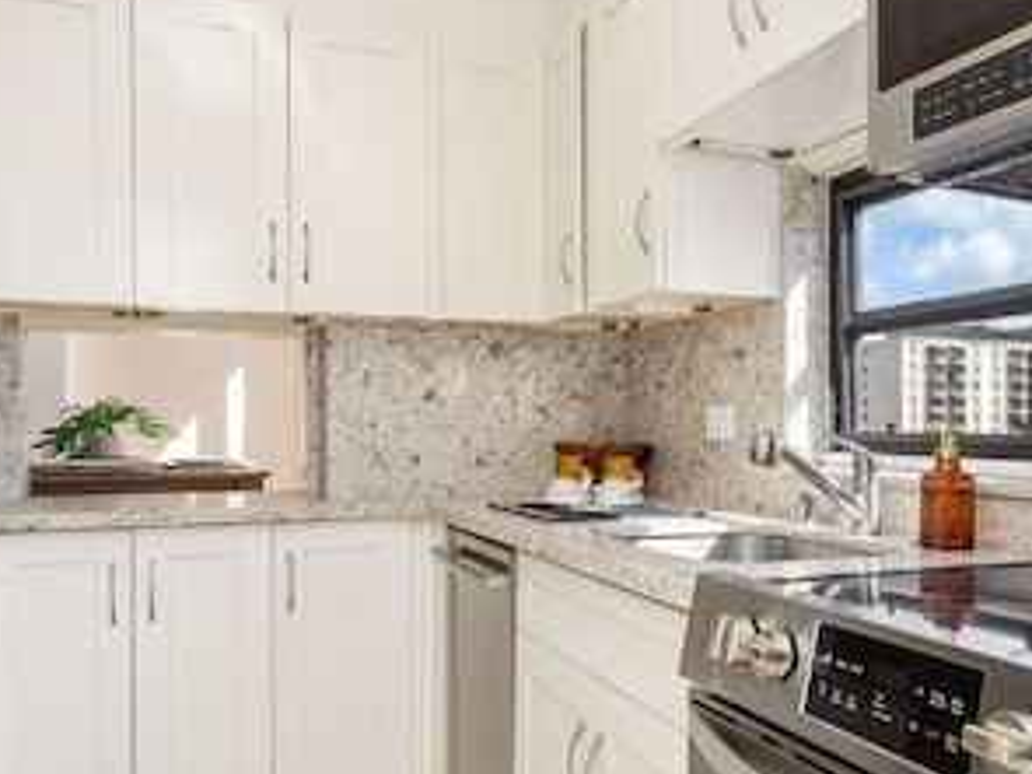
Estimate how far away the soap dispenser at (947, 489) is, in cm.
178.6
